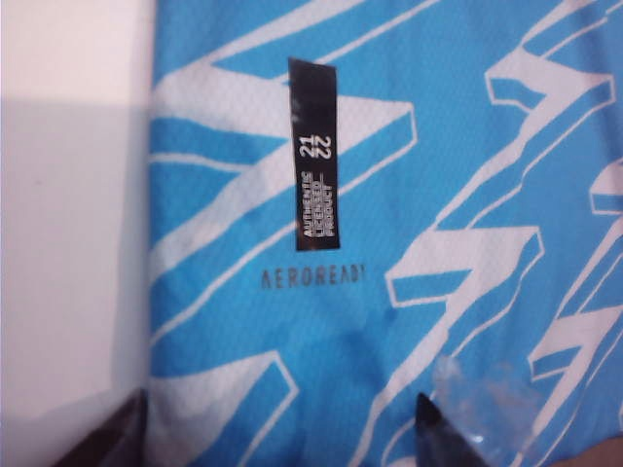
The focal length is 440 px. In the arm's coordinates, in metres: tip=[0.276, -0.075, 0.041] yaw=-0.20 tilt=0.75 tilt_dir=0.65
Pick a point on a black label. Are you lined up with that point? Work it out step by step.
Black label: at (313, 146)
Spot straight below the gripper: (234, 380)
Error right in the picture ≈ 0.022 m
Error up in the picture ≈ 0.065 m
Picture right, in the arm's axes = (cos(yaw), sin(yaw)) = (cos(-0.20), sin(-0.20)) = (0.980, -0.199)
Picture up, in the arm's axes = (-sin(yaw), cos(yaw)) = (0.199, 0.980)
Move = error right * picture right + error up * picture up = 0.022 * (0.980, -0.199) + 0.065 * (0.199, 0.980) = (0.034, 0.059) m
New position = tip + move = (0.276, -0.075) + (0.034, 0.059) = (0.310, -0.016) m
Distance to move = sqrt(0.034^2 + 0.059^2) = 0.068 m
Lined up (within 0.02 m)? 0.068 >= 0.02, so no
